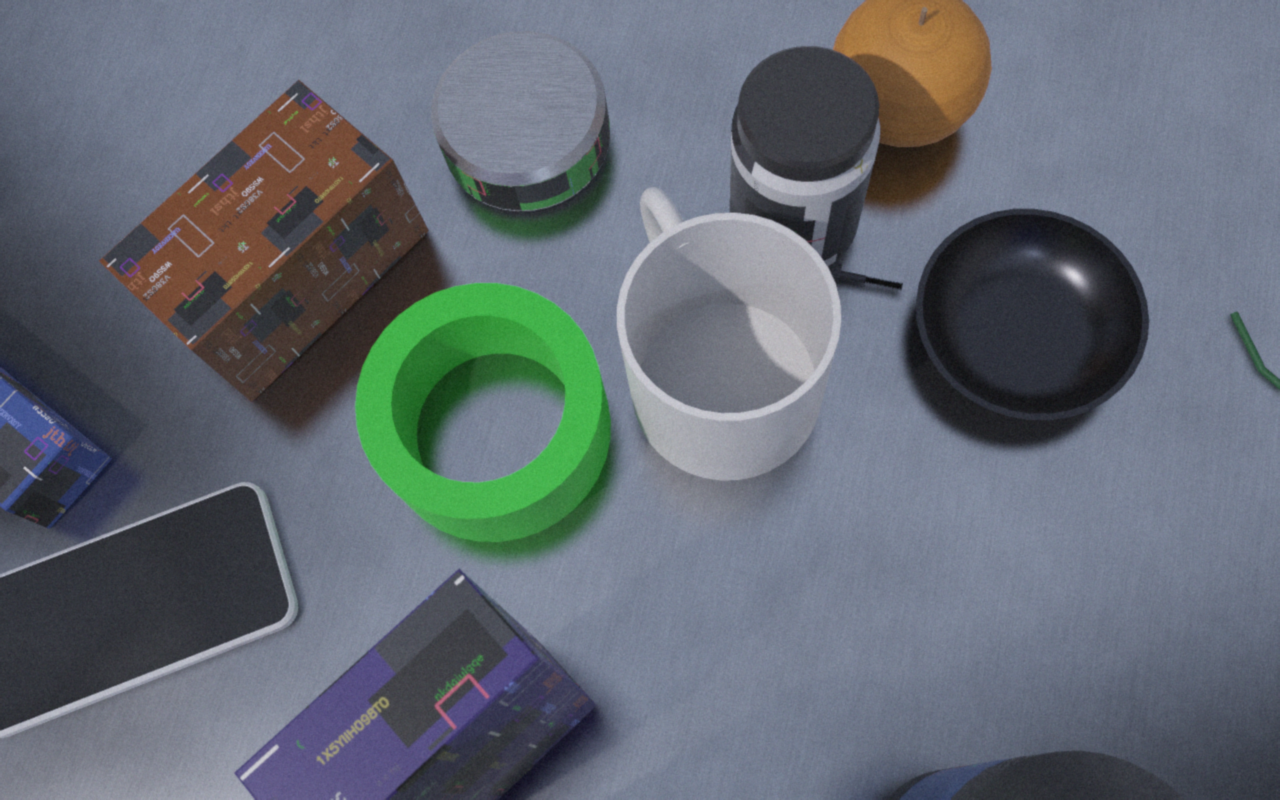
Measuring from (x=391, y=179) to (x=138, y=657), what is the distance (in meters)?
0.24

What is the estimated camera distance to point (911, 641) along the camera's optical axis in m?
0.54

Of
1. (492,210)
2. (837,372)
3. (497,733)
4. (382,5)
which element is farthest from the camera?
(382,5)

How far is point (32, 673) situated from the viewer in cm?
54.6

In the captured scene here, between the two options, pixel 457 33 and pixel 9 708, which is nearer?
pixel 9 708

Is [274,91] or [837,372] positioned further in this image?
[274,91]

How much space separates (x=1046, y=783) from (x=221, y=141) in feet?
1.66

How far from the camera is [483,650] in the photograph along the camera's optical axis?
0.36 metres

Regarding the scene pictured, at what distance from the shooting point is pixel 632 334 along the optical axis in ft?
1.74

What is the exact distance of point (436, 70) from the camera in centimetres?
64.1

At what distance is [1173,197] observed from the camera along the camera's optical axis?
594 mm

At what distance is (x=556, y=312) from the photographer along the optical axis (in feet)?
1.78

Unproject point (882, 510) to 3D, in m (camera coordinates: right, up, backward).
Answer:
(0.109, -0.050, -0.555)

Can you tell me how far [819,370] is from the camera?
0.48m

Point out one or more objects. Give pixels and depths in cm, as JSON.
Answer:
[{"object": "mug", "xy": [726, 339], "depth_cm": 58.0}, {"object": "box", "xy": [271, 240], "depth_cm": 53.4}]

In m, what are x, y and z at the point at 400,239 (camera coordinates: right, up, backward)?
(-0.116, 0.078, -0.595)

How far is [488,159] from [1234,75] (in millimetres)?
371

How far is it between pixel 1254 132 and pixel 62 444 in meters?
0.58
